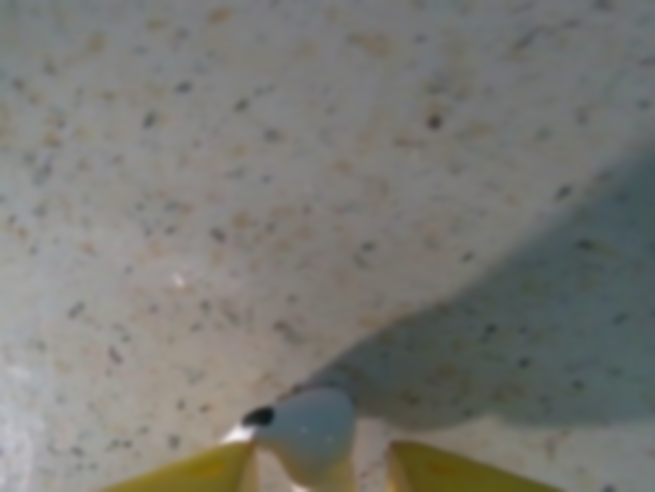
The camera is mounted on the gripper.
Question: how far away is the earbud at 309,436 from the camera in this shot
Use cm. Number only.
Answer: 9.1

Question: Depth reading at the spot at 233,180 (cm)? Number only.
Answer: 8.8

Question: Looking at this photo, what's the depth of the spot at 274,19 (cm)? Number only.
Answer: 7.9

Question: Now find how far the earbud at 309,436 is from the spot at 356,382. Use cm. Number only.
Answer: 1.3

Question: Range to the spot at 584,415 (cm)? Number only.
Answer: 8.9

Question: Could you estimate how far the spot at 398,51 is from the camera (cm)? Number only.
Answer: 7.7

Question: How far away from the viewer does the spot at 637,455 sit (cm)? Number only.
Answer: 9.0

